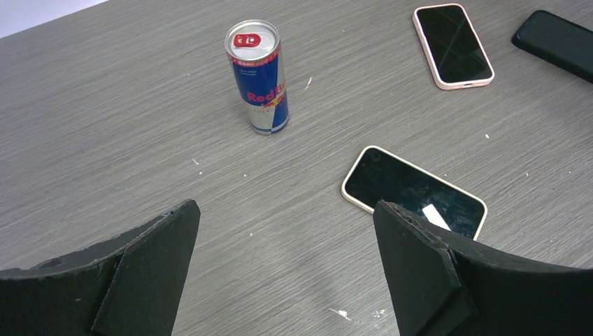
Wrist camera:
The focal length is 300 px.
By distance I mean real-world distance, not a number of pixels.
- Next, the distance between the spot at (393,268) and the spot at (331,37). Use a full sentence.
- The actual distance between the spot at (393,268) and the spot at (331,37) is close to 41.2 cm.
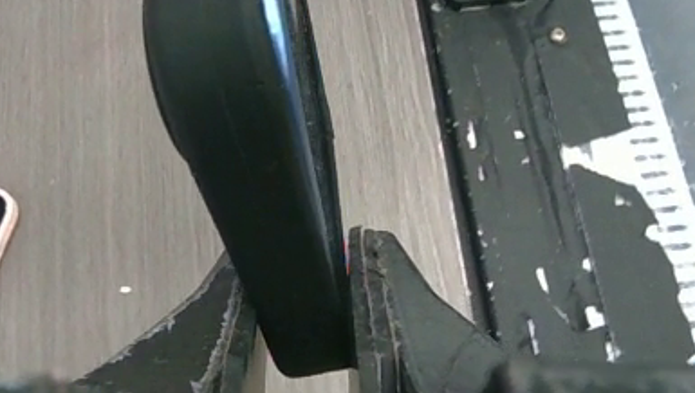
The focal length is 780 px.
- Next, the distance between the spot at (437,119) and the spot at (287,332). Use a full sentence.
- The actual distance between the spot at (437,119) and the spot at (287,332) is close to 38.0 cm.
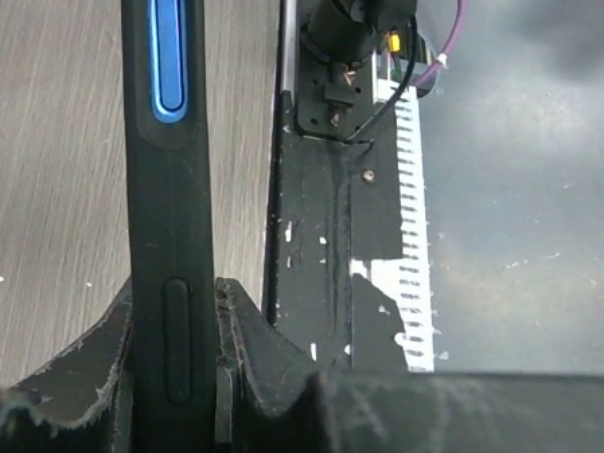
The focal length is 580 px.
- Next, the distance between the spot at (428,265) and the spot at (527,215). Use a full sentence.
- The actual distance between the spot at (428,265) and the spot at (527,215) is close to 11.6 cm.
